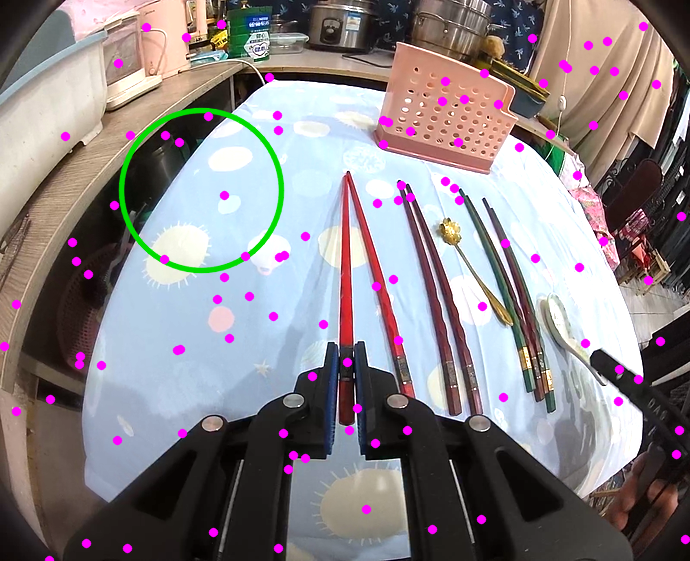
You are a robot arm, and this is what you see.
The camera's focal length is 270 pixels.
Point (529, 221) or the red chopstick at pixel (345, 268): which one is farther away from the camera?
Point (529, 221).
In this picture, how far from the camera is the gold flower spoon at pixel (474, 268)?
About 23.0 cm.
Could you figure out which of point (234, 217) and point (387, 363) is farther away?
Point (234, 217).
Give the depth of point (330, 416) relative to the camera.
About 7.0 cm.
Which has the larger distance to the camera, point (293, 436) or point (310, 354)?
Point (310, 354).
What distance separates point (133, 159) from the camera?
About 37.6 cm.
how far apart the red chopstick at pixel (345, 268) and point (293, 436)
About 15.2 cm.
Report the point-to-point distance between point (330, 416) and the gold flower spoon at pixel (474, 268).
About 20.9 cm.
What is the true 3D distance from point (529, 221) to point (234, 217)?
About 35.4 cm.
